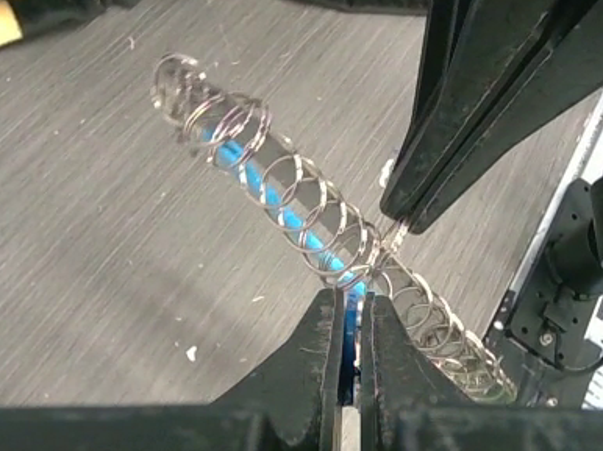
1. Measure the straight-line distance from point x=44, y=203 to point x=517, y=8. Measure in centimetres. Leave out the unit.
41.8
2. Measure the straight-line distance from point x=64, y=111 to point x=513, y=72. Measure in centimetres. Leave out the unit.
43.6
3. Measure the straight-line distance from point x=581, y=264 to point x=574, y=326. Measure in centimetres. Leave out the unit.
6.1
4. Farther one, point x=517, y=8 or point x=574, y=326?
point x=574, y=326
5. Who's closer to the camera, point x=581, y=264 or point x=346, y=370?
point x=346, y=370
6. Is point x=513, y=72 less than 21 centimetres away from where the picture was taken? Answer yes or no.
yes
